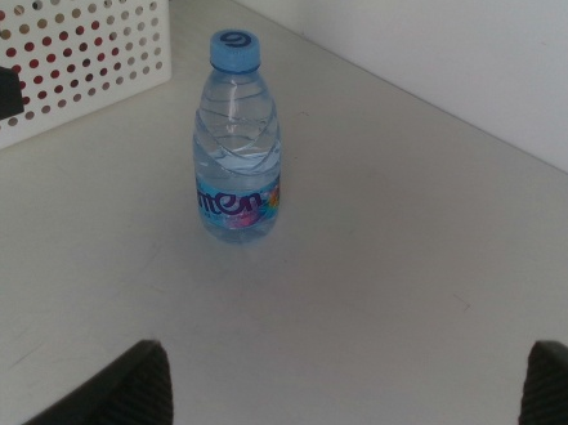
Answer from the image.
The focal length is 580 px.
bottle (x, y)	column 240, row 138
